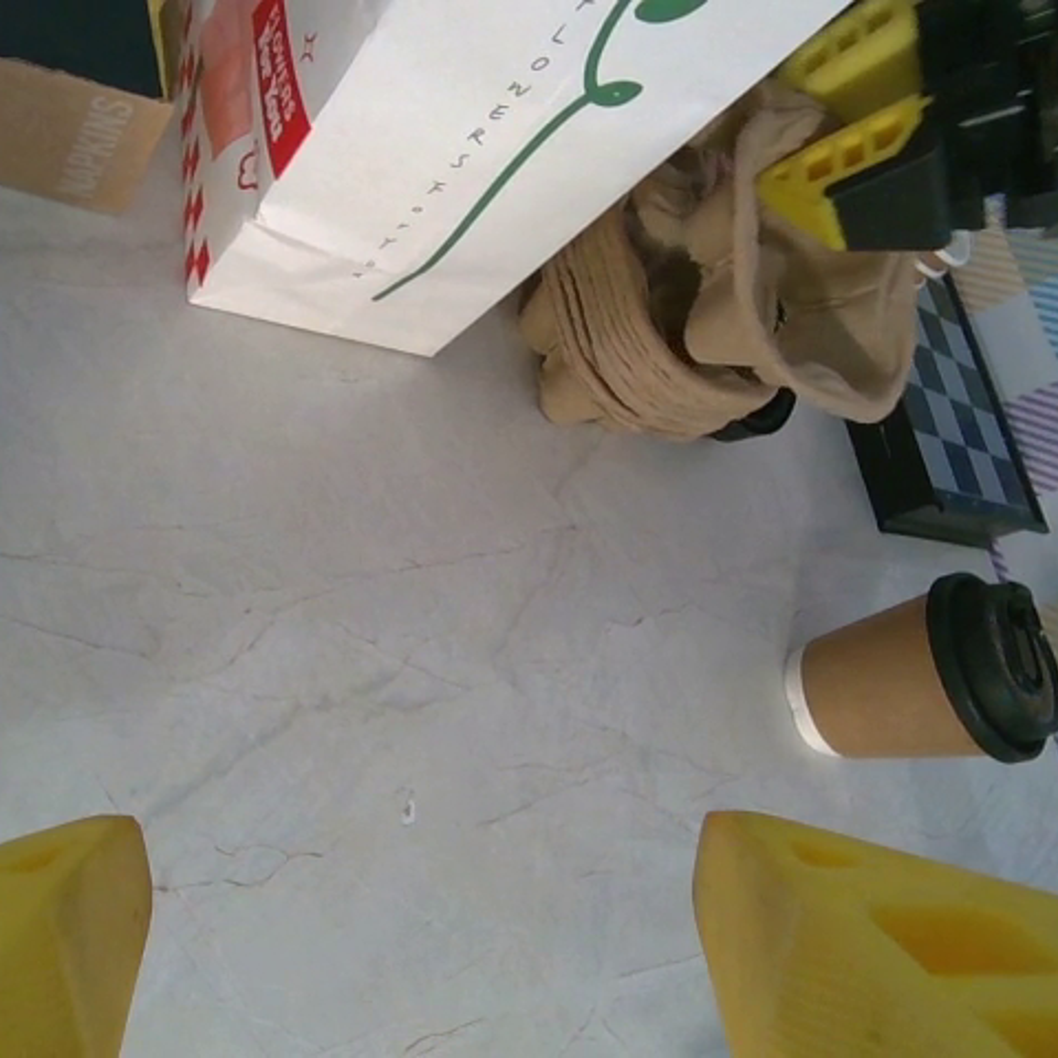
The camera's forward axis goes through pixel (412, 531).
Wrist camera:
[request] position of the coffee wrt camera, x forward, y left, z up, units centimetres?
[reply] (38.0, -23.6, -6.3)
